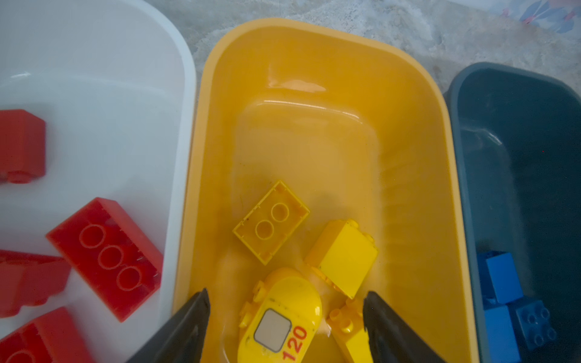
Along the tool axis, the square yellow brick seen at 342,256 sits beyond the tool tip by 4.6 cm.
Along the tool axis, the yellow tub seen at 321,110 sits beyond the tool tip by 14.0 cm.
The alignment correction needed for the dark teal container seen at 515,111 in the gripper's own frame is 23.0 cm right and 5.9 cm up.
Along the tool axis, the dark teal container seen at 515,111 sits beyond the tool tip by 14.8 cm.
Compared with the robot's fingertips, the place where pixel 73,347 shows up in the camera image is lower.
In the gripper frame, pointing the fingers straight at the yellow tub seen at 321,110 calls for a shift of 3.6 cm right and 6.1 cm up.
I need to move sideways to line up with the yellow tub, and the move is 3.6 cm right.
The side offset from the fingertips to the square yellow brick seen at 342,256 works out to 4.1 cm right.
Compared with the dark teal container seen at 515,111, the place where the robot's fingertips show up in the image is lower.
